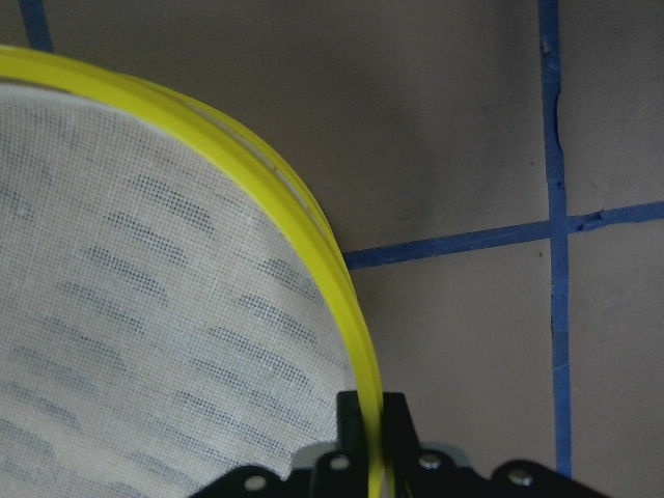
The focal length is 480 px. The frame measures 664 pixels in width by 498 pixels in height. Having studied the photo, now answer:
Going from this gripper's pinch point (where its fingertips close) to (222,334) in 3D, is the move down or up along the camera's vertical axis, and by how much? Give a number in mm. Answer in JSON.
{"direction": "up", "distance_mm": 27}

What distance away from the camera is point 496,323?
10.67 inches

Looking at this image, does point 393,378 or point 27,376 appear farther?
point 393,378

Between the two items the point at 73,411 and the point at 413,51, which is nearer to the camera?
the point at 73,411

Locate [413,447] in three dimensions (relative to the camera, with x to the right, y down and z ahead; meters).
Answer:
(0.020, 0.050, 0.122)

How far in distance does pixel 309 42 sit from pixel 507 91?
4.01 inches

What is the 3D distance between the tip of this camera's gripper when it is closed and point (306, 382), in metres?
0.03

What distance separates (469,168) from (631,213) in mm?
96

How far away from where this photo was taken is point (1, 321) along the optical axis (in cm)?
16.5

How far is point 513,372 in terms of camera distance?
0.916 feet

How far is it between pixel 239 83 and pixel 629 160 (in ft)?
0.68

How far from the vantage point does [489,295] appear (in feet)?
0.88

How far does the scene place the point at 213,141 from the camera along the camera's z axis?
12.6 centimetres

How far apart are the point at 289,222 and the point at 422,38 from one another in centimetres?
15.0

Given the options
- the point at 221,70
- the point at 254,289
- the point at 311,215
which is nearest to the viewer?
the point at 311,215

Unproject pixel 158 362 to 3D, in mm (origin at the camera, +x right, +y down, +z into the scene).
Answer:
(-64, 41, 174)

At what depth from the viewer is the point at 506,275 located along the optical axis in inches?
10.44

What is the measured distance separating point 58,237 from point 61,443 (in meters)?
0.08

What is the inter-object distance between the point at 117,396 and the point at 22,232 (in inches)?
2.61

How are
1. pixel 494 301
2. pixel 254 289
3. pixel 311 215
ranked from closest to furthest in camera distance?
pixel 311 215, pixel 254 289, pixel 494 301

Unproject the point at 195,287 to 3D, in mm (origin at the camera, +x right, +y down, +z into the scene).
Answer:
(-48, 13, 167)

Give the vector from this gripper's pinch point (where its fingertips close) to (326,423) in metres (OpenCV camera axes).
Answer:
(-0.015, 0.005, 0.013)

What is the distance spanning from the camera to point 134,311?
0.556 ft

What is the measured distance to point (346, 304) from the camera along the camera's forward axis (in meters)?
0.14

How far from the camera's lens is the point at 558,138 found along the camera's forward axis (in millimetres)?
251

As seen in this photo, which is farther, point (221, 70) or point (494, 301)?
point (494, 301)

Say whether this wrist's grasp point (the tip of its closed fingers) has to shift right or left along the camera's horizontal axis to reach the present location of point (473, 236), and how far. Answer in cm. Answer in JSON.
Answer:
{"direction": "right", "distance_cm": 6.3}
